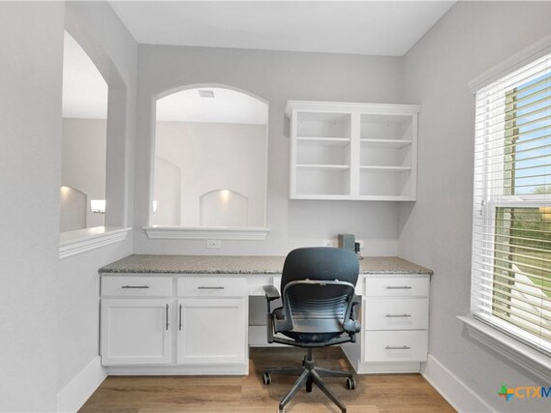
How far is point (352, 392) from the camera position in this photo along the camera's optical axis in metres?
2.15

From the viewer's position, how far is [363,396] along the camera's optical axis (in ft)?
6.94

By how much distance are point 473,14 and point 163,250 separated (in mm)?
2816

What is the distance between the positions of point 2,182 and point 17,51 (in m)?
0.24

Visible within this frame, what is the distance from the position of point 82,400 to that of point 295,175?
2.14m

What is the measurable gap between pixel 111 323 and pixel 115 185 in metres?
1.06

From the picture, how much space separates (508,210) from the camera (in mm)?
1720

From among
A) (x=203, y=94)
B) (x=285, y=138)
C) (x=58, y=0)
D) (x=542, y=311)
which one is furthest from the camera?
(x=203, y=94)

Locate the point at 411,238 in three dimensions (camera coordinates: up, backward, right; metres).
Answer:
(-0.27, -2.66, 1.14)

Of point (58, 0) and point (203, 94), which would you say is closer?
point (58, 0)

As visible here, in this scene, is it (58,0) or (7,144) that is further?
(58,0)

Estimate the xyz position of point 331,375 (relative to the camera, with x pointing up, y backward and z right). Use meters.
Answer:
(-1.18, -2.18, 0.39)

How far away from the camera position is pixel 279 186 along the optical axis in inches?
110

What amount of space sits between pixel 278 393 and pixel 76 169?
5469 millimetres

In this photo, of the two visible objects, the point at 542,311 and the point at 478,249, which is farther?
the point at 478,249

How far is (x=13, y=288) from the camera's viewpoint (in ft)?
1.81

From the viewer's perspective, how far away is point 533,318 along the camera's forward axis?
5.12 ft

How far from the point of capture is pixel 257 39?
262 cm

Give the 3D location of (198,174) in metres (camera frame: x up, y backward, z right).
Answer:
(0.59, -5.73, -1.43)

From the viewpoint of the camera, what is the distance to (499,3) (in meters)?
1.75

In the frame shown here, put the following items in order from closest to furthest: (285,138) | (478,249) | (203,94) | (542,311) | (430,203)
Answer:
(542,311) < (478,249) < (430,203) < (285,138) < (203,94)

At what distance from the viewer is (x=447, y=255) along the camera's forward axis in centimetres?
214

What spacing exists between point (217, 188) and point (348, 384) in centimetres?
422
